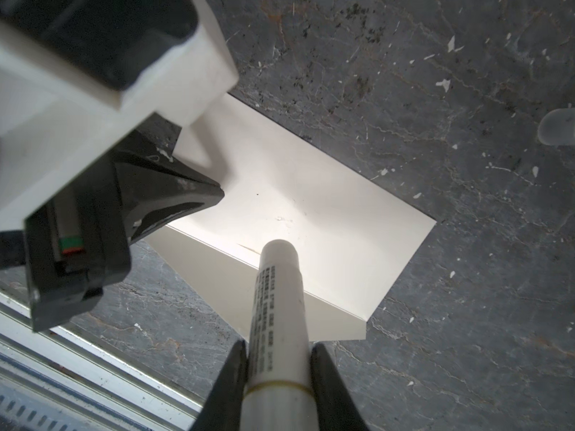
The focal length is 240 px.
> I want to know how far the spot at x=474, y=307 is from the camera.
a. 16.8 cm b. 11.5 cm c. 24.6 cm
c
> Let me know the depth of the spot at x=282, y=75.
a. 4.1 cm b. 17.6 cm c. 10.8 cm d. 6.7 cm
b
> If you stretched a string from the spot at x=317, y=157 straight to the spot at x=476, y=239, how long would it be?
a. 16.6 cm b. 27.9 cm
a
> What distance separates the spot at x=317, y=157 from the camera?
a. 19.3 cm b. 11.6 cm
a
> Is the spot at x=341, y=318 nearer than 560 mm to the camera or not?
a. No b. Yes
b
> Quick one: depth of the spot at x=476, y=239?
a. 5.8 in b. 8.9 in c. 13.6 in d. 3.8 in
b
